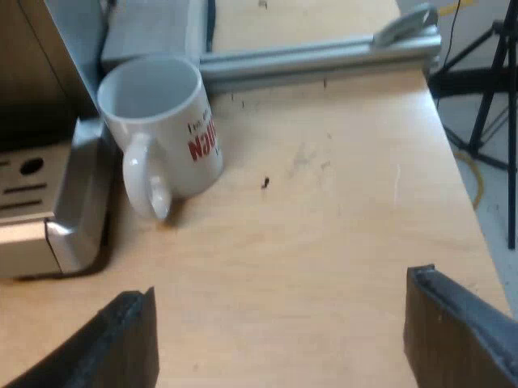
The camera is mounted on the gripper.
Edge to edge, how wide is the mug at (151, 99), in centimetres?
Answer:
About 7 centimetres.
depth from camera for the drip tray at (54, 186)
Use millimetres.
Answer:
376 millimetres or so.
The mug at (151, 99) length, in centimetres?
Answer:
around 12 centimetres
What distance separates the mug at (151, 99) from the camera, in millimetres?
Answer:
That's 421 millimetres.
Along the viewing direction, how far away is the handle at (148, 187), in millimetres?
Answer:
I'd estimate 372 millimetres.
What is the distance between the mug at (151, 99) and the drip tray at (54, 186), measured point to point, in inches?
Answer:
4 inches or so.
